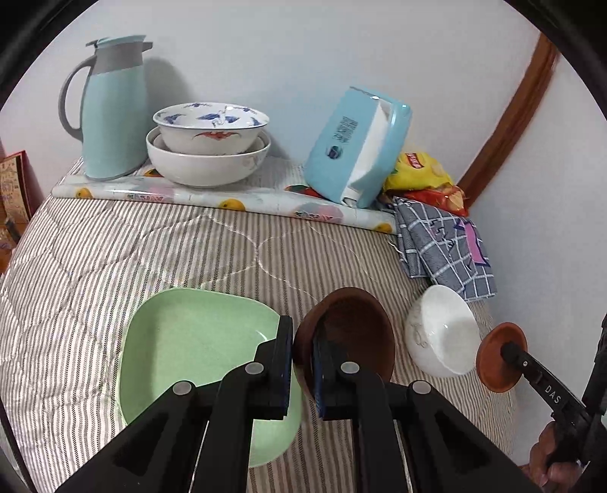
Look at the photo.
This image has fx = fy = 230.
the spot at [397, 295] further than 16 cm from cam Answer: yes
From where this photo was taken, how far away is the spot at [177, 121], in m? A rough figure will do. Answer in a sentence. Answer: Along the camera's viewing axis, the spot at [177, 121] is 0.30 m out.
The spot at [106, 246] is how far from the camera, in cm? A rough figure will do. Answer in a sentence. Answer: From the viewpoint of this photo, the spot at [106, 246] is 21 cm away.
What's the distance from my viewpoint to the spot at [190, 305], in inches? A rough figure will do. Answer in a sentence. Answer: The estimated depth of the spot at [190, 305] from the camera is 7 in.
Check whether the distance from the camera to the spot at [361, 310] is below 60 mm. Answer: no
